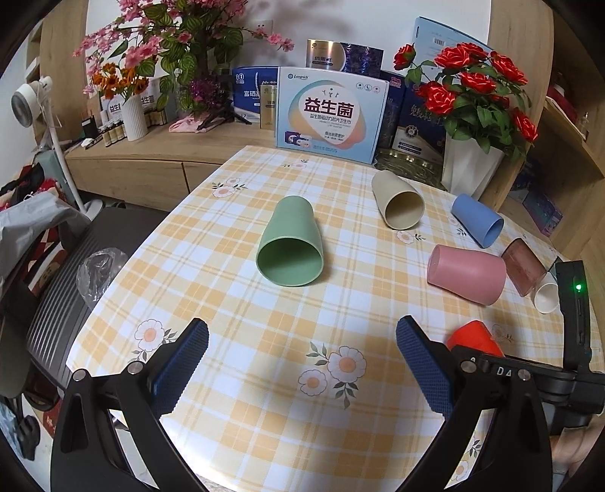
- point (x=367, y=212) observed depth: 386 millimeters
- point (x=401, y=374) camera depth: 203 millimeters
- point (x=432, y=158) depth value: 668 millimeters
- sensor-to-point (x=138, y=229) distance: 513 millimeters
- point (x=269, y=123) depth estimate: 699 millimeters
- point (x=500, y=280) ↔ point (x=367, y=212) distance: 245 millimeters
- distance camera to point (x=500, y=280): 217 millimeters
